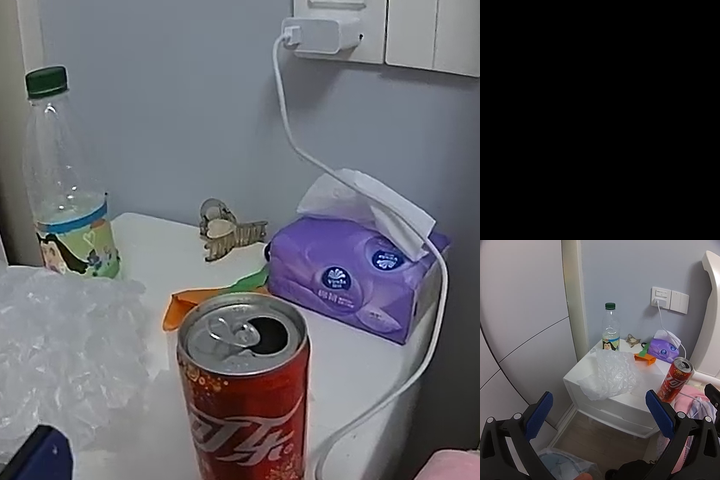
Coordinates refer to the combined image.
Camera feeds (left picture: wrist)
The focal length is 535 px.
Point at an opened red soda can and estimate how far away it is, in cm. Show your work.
Position in the image: (249, 424)
Opposite edges: (188, 421), (307, 421)
Size in pixels = 307 - 188 = 119 px
True size ≈ 5.3 cm
Depth = focal length · true size / size in pixels = 535 · 5.3 / 119 = 23.8 cm
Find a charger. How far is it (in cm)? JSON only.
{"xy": [318, 36], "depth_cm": 38.6}
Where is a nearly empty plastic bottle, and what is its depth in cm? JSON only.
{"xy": [68, 183], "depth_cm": 38.6}
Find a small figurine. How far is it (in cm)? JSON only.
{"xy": [227, 230], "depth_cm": 53.6}
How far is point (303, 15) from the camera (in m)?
0.43
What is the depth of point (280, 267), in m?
0.46
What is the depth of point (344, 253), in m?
0.43
